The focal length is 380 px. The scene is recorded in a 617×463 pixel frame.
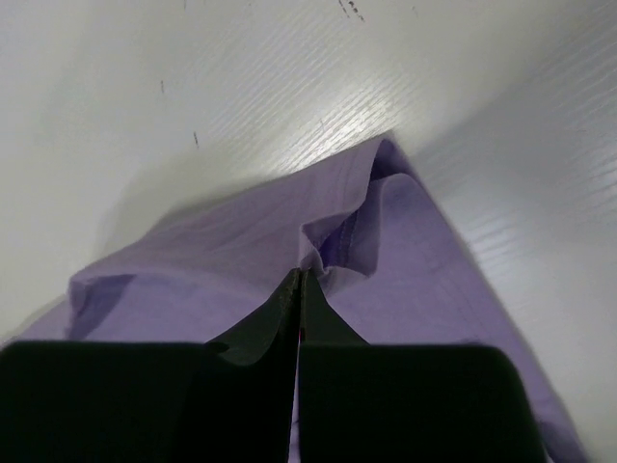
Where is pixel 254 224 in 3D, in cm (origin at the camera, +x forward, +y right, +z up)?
(23.8, -4.0, 0.3)

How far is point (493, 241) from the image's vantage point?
195mm

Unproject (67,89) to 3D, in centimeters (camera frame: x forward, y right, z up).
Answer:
(25.3, -16.8, 9.4)

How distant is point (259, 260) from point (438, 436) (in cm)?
21.9

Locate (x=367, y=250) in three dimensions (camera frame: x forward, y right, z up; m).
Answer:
(0.214, 0.028, -0.012)

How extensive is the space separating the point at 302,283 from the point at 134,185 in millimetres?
193

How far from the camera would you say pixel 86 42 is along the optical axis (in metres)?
0.232

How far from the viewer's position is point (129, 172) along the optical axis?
264 millimetres

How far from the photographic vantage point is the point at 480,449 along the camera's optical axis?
2.9cm

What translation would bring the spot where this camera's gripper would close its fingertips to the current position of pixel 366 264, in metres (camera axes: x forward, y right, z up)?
(0.069, 0.034, -0.002)

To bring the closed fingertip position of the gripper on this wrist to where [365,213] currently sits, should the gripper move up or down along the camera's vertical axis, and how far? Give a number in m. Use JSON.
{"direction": "up", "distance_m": 0.027}

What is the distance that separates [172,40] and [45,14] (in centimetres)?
9.5

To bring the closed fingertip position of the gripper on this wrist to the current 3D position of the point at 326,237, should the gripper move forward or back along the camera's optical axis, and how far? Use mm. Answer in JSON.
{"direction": "forward", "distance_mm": 56}

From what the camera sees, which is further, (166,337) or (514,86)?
(166,337)

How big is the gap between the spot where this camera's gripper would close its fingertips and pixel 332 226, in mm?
57

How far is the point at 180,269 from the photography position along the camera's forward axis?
266 millimetres

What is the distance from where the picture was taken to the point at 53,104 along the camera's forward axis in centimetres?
26.3

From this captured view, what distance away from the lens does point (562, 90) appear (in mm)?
158

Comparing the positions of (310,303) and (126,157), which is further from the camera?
(126,157)

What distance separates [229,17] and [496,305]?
210 mm

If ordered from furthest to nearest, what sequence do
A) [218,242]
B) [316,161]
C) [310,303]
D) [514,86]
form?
1. [218,242]
2. [316,161]
3. [514,86]
4. [310,303]

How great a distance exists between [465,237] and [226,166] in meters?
0.145

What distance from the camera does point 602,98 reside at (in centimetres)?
15.5

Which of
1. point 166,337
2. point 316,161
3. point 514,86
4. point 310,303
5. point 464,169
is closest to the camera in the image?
point 310,303

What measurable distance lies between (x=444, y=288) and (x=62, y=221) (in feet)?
1.006

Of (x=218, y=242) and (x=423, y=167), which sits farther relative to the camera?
(x=218, y=242)

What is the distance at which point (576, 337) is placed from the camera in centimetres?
20.1
